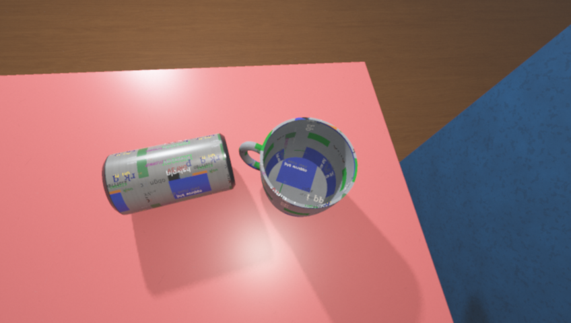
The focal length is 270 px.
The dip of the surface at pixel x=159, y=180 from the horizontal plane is 31 deg.
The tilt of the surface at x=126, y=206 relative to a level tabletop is 68 deg.
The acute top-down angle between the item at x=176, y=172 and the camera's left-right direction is 17 deg.
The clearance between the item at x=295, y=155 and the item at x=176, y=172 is 11 millimetres.
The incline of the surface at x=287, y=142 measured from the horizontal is 83 deg.
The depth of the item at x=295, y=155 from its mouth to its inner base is 78 millimetres.
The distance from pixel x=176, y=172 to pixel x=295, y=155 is 149 millimetres.
